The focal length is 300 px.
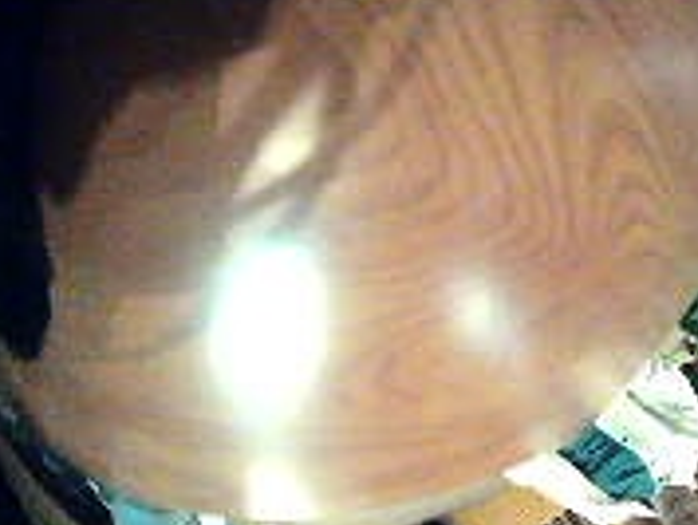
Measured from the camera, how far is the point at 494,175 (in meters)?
0.07

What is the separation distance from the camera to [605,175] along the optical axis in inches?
2.91

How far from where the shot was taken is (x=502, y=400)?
14.6 centimetres

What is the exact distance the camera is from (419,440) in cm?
14.7

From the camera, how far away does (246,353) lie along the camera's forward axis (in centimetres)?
9.2

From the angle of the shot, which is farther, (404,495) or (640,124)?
(404,495)

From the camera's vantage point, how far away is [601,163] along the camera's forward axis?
0.07 meters

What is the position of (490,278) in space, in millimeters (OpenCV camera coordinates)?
(46, 6, 91)

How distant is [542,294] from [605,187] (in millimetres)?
51

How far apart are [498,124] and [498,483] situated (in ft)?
16.09

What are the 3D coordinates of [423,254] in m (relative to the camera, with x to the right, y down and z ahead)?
(0.020, -0.002, 0.082)

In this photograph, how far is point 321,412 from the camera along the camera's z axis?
0.375 feet

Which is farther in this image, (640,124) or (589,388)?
(589,388)

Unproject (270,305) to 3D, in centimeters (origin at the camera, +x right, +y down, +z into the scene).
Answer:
(-2.1, 1.1, 8.3)

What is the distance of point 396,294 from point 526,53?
0.247ft

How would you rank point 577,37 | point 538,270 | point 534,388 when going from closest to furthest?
point 577,37 → point 538,270 → point 534,388

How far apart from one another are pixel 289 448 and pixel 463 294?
10.2cm

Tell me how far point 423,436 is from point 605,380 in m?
0.20

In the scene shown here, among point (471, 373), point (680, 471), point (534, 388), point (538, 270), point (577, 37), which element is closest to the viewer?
point (577, 37)

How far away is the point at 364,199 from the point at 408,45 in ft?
0.12

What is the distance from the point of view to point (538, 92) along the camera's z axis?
0.190ft

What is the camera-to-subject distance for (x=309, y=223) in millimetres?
72
